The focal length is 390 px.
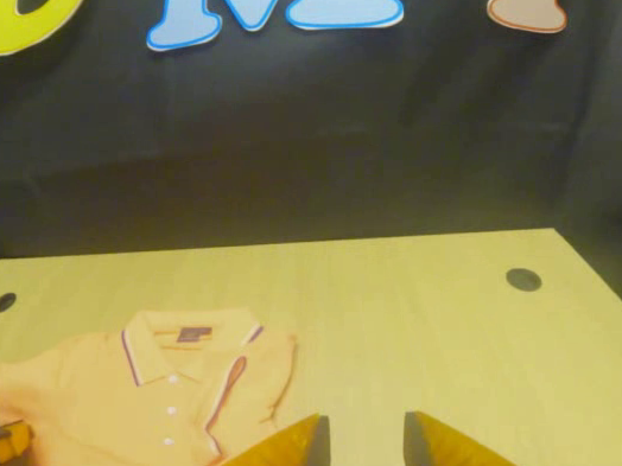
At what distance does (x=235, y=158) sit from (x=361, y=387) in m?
0.417

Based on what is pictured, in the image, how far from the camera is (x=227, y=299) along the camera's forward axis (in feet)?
1.715

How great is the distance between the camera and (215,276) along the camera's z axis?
22.73 inches

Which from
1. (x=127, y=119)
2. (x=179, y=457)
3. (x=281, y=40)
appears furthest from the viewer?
(x=127, y=119)

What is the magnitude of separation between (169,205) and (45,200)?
299mm

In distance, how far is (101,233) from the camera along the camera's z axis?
65.4 centimetres

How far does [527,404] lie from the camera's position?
0.999 feet

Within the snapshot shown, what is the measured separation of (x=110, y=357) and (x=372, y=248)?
434 millimetres

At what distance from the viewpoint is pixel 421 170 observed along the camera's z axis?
22.92 inches

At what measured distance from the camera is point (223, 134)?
0.561 m

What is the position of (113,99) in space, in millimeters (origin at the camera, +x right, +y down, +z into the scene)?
(-333, -251, 533)

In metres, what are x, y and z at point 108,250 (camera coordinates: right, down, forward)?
(-0.400, 0.033, 0.674)

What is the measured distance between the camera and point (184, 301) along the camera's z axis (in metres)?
0.523

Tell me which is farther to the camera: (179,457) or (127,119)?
(127,119)

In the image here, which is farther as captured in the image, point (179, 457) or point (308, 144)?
point (308, 144)

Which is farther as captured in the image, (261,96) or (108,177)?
(108,177)

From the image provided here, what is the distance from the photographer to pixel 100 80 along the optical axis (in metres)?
0.516

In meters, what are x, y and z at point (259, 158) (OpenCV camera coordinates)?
(-0.082, -0.131, 0.579)

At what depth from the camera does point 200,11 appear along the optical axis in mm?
465

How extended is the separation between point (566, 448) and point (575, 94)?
0.592m

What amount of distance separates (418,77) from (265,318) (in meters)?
0.443

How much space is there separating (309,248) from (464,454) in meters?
0.539

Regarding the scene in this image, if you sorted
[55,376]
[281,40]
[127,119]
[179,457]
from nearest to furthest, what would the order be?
[179,457], [55,376], [281,40], [127,119]
